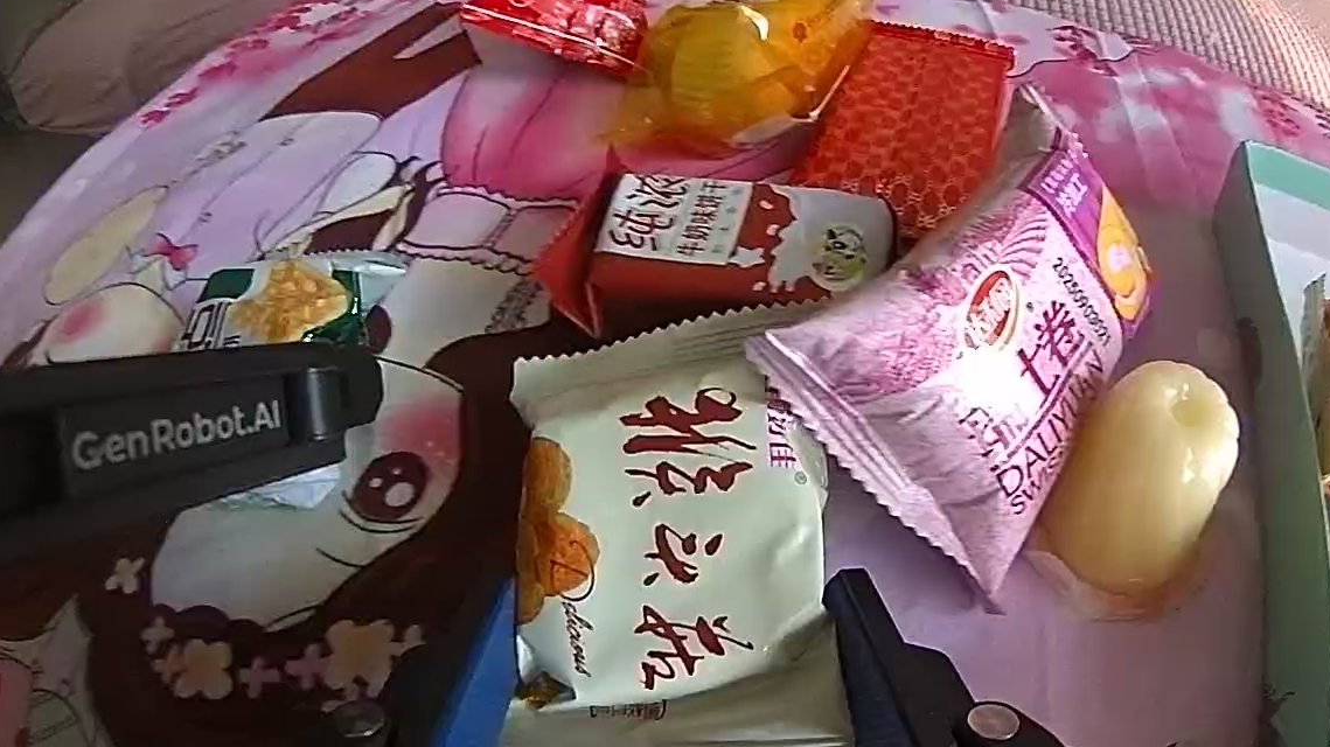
### width of the biscuit packet seen at (668, 526)? Report lengths in cm.
Roughly 4.9 centimeters

### depth of the pink packet seen at (954, 378)
Report lengths in cm.
Roughly 10.6 centimeters

